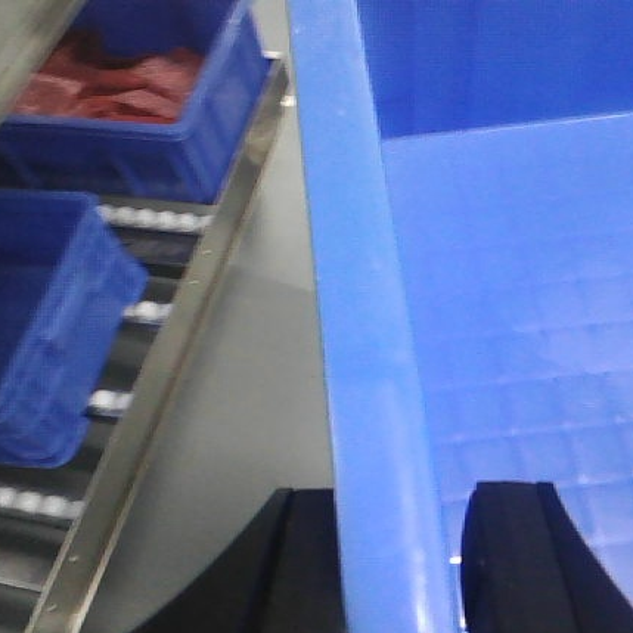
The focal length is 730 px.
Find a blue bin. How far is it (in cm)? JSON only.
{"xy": [36, 350], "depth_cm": 86.2}
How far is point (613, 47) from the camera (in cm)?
33.3
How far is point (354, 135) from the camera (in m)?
0.144
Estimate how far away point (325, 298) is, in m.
0.116
